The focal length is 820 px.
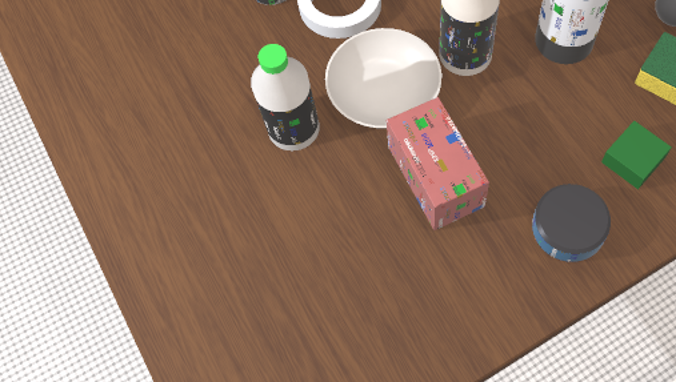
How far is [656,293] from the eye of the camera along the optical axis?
1.71 m

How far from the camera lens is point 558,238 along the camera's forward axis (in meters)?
0.90

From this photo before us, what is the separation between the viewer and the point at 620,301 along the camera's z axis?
170.7 cm

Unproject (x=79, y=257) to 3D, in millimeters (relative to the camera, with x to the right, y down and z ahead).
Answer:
(-561, 144, 1865)

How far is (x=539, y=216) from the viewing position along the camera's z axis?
912mm

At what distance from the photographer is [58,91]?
3.540ft

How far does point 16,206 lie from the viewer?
1.93 metres

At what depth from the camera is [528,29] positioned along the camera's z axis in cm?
105.4

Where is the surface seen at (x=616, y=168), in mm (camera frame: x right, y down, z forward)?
(329, -26, 952)

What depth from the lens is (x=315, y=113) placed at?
0.98m

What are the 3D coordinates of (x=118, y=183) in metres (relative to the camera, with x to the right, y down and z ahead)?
(-0.263, -0.010, 1.018)

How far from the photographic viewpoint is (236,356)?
91.9 cm

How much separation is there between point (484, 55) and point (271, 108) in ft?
0.91
